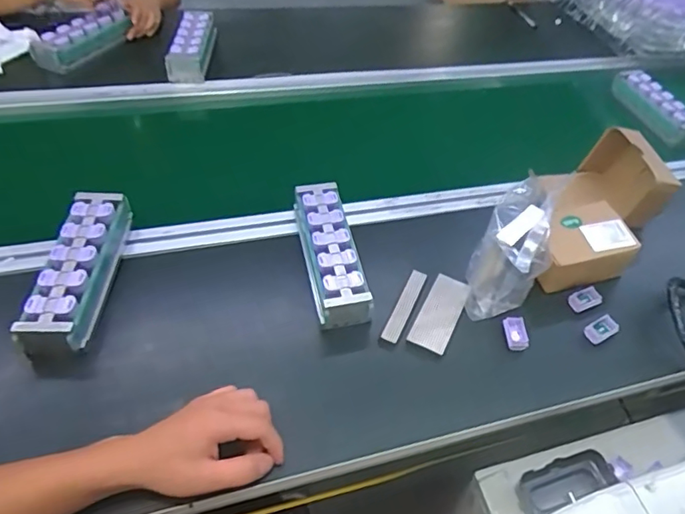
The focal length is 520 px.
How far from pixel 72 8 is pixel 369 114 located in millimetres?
553

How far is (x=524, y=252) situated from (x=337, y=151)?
685mm

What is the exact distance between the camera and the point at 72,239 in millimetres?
591

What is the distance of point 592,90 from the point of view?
3.517ft

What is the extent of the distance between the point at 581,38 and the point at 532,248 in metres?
0.911

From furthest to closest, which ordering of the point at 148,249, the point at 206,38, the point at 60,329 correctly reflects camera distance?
the point at 206,38
the point at 148,249
the point at 60,329

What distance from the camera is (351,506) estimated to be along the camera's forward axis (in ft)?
3.712

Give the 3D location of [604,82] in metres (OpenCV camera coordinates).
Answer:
(0.567, -0.376, 1.063)

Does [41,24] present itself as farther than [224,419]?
Yes

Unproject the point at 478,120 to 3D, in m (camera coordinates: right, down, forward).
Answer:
(0.297, -0.297, 1.097)

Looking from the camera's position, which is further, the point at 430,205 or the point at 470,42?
the point at 470,42

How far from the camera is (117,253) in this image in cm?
64.9

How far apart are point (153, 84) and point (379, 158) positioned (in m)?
0.499

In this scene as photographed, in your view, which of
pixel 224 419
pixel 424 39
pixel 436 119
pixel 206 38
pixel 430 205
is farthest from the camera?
pixel 424 39

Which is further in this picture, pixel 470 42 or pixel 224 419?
pixel 470 42

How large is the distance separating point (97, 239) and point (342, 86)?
1.786 ft

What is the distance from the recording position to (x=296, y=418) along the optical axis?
56.6 cm

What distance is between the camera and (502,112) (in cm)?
107.7

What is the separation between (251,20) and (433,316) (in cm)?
79.7

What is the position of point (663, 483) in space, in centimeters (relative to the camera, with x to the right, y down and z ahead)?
(27.8, 19.5, 44.2)

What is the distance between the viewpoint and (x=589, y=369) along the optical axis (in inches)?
23.29

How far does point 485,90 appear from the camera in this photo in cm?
102.8

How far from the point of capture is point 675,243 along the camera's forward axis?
115.0 cm
